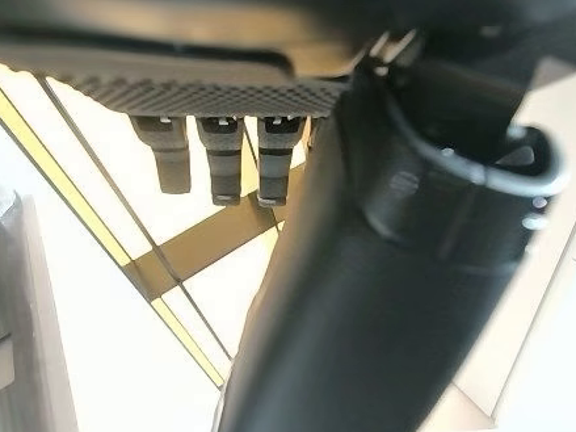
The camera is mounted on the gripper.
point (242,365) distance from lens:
2.8 inches
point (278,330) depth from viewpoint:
2.4 inches
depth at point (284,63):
2.3 inches
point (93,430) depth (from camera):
10.8 inches
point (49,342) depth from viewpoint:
12.1 inches
